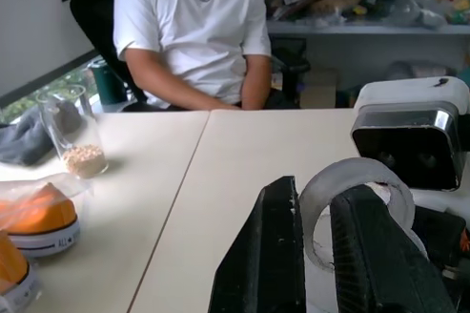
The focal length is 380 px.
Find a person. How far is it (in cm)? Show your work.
Position in the image: (194, 27)
Edges: (113, 20), (266, 20)
Span in the image = 266 − 113 = 153 px
True span ≈ 38.8 cm
Depth = focal length × true span ÷ span in the image = 380 × 38.8 ÷ 153 = 96.4 cm
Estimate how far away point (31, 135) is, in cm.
56.4
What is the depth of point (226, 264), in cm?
7.0
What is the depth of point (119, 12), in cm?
92.4
